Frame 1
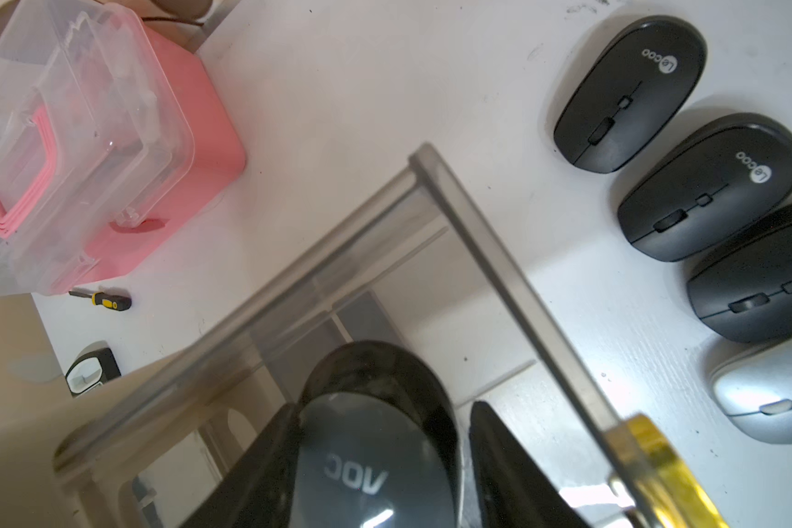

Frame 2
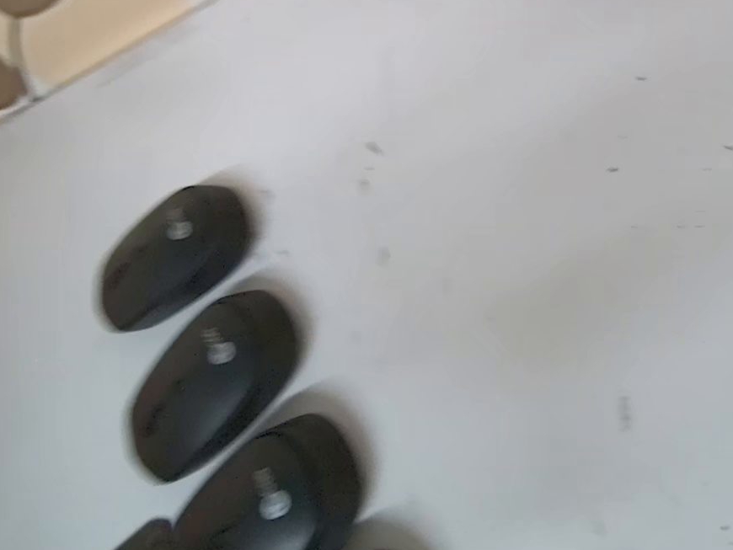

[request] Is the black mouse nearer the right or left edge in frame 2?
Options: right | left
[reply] left
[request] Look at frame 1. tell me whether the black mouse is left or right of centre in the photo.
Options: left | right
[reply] right
